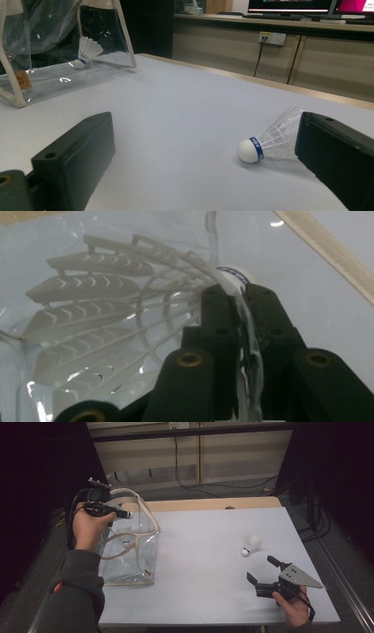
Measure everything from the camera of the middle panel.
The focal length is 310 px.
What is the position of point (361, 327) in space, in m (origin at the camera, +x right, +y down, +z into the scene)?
(0.196, 0.013, 0.340)

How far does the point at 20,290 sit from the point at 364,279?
0.317 m

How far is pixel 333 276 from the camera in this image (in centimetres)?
35.8

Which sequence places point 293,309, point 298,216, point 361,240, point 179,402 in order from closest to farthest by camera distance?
point 179,402 < point 298,216 < point 293,309 < point 361,240

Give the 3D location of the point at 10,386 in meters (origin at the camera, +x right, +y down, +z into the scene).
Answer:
(-0.164, 0.065, 0.308)

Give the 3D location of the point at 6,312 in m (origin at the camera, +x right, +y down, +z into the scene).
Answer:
(-0.182, -0.005, 0.326)

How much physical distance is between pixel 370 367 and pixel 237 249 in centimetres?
19.4

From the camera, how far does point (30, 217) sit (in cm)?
35.6

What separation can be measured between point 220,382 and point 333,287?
0.319m

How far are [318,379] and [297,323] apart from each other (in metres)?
0.285

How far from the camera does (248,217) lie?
373 mm

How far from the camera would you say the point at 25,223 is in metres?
0.353

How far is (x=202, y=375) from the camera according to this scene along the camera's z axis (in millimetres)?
70

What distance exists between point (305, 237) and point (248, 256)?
214 millimetres

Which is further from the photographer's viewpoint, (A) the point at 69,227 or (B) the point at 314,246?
(A) the point at 69,227

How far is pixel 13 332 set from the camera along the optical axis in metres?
0.322

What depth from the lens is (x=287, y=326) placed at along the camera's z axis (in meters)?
0.085

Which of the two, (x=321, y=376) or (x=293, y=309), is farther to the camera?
(x=293, y=309)

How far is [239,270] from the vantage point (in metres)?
0.351

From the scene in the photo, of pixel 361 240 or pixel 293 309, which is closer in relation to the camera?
pixel 293 309

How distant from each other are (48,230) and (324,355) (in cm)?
35.1

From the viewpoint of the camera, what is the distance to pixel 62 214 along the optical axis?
35.7 centimetres

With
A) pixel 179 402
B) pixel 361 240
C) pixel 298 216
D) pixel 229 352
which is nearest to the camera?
pixel 179 402
